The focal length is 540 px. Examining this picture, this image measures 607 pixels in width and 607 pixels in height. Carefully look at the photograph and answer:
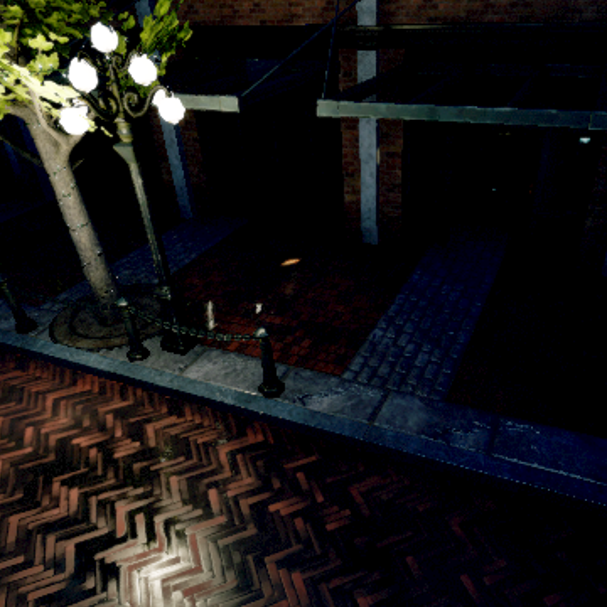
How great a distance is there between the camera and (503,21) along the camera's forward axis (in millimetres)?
7357

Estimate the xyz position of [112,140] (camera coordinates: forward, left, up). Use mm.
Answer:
(11892, 3937, 3334)

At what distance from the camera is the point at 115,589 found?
445cm

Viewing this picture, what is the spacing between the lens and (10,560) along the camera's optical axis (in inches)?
189

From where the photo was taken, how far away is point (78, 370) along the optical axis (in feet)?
23.7

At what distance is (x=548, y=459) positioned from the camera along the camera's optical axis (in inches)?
197

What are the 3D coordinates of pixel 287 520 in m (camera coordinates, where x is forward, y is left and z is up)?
(4.87, 0.14, -2.01)

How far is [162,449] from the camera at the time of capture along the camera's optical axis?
5837mm

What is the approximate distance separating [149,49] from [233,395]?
12.2ft

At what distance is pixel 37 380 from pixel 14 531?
8.06ft

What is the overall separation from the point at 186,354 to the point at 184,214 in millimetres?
5065

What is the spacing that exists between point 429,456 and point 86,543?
327 centimetres

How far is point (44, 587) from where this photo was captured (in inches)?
179

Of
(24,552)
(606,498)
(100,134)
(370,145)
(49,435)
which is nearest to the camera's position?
(606,498)

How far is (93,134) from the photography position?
39.7 ft

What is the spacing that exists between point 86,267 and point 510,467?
19.5 ft

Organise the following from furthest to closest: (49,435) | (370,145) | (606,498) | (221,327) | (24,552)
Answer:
(370,145)
(221,327)
(49,435)
(24,552)
(606,498)

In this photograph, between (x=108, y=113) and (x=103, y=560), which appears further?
(x=108, y=113)

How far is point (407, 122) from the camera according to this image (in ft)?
28.6

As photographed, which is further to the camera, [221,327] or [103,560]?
[221,327]

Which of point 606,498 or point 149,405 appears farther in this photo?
point 149,405

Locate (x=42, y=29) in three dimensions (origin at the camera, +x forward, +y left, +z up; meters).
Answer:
(5.79, 2.55, 2.69)

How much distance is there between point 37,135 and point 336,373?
4.50 meters
